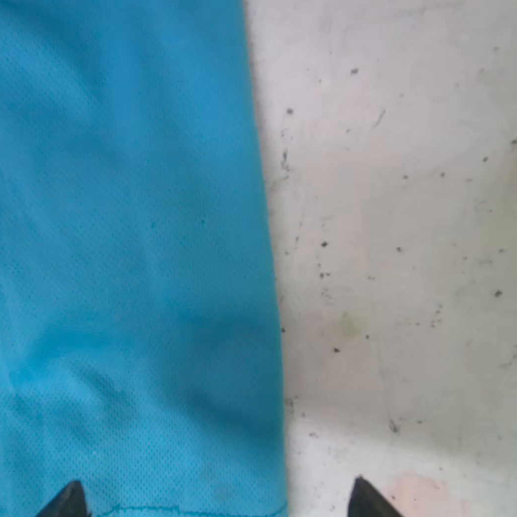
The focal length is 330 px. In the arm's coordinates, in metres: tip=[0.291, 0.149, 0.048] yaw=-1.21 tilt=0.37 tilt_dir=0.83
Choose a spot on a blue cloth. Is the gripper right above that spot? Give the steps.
Blue cloth: at (29, 152)
Spot straight below the gripper: (232, 443)
Offset right in the image ≈ -0.072 m
Offset up in the image ≈ 0.096 m
Image right, in the arm's axes = (cos(yaw), sin(yaw)) = (cos(-1.21), sin(-1.21)) = (0.353, -0.936)
Image up, in the arm's axes = (-sin(yaw), cos(yaw)) = (0.936, 0.353)
Move = offset right × image right + offset up × image up = -0.072 × (0.353, -0.936) + 0.096 × (0.936, 0.353) = (0.064, 0.101) m
Goal = tip + move = (0.291, 0.149) + (0.064, 0.101) = (0.355, 0.250) m
Distance to move = √(0.064² + 0.101²) = 0.120 m
Lined up (within 0.02 m)? 0.120 ≥ 0.02, so no
